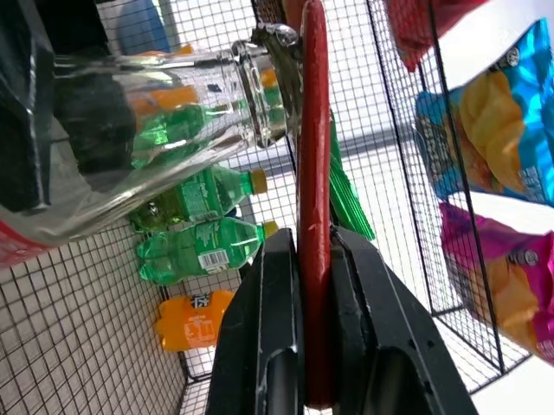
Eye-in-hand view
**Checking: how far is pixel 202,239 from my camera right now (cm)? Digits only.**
36.9

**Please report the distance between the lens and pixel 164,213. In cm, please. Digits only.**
36.2

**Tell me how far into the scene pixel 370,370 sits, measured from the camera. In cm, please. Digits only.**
5.8

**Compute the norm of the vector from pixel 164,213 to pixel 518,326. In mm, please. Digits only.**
372

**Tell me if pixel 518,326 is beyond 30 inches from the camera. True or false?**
false

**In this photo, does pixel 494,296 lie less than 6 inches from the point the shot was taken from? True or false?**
false

